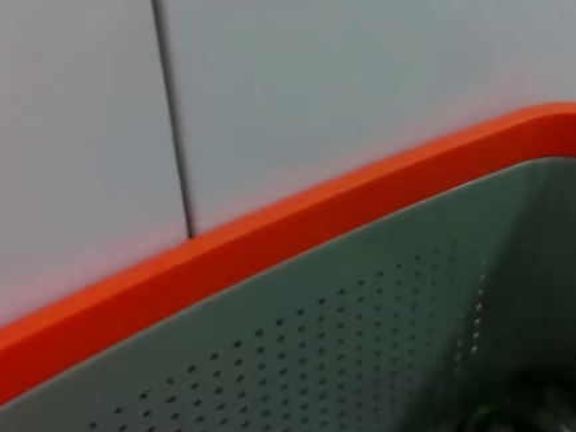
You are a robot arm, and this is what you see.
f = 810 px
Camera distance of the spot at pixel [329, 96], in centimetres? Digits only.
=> 29.8
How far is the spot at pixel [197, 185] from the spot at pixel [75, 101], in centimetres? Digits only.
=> 5.7
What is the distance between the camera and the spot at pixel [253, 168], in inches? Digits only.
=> 11.7
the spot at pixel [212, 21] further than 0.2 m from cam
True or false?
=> True.
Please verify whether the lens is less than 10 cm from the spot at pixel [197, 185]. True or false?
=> False.
